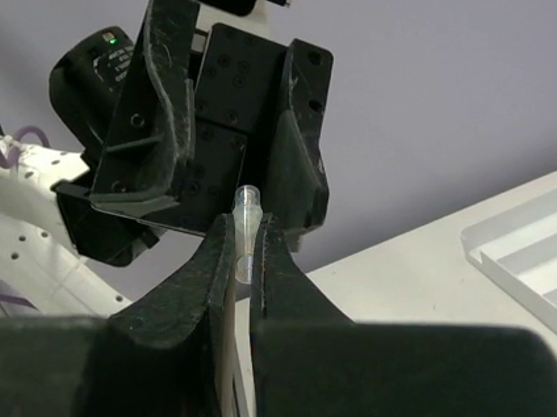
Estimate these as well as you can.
Q1. Compute the depth of point column 49, row 37 in camera coordinates. Measure in centimetres.
A1. 63.8

Q2. Compute the depth of point column 311, row 247 in camera coordinates. Measure in centimetres.
A2. 83.2

Q3. Compute the depth of point column 129, row 317 in camera coordinates. Measure in centimetres.
A3. 7.9

Q4. Compute the depth of point column 114, row 129 in camera coordinates. Measure in centimetres.
A4. 21.4

Q5. Compute the depth of point column 543, row 105 in camera coordinates. Measure in centimetres.
A5. 81.5

Q6. Compute the depth of point column 421, row 382 in camera coordinates. Measure in centimetres.
A6. 3.3

Q7. depth from camera for point column 180, row 298
Measure in centimetres.
A7. 8.8

Q8. I'd like to know the distance between point column 180, row 298 and point column 311, row 247. Measure in centimetres.
A8. 74.9

